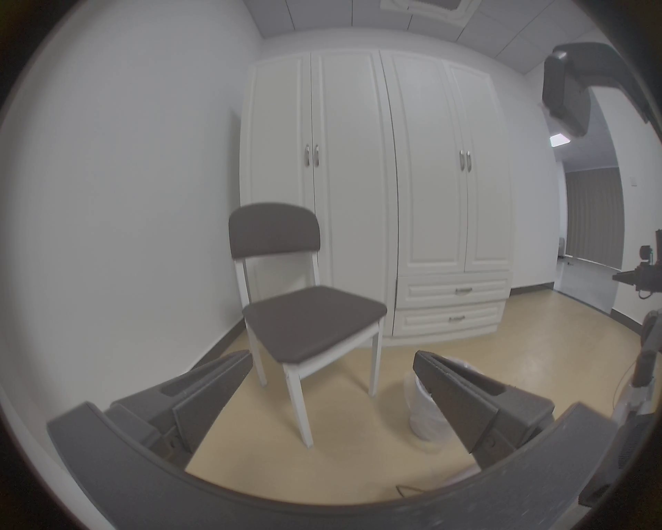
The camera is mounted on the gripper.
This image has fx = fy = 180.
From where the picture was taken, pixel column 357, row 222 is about 83.6 centimeters away.
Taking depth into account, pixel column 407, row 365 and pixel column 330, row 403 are 43.9 centimeters apart.
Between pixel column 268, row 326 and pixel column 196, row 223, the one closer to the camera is pixel column 268, row 326.
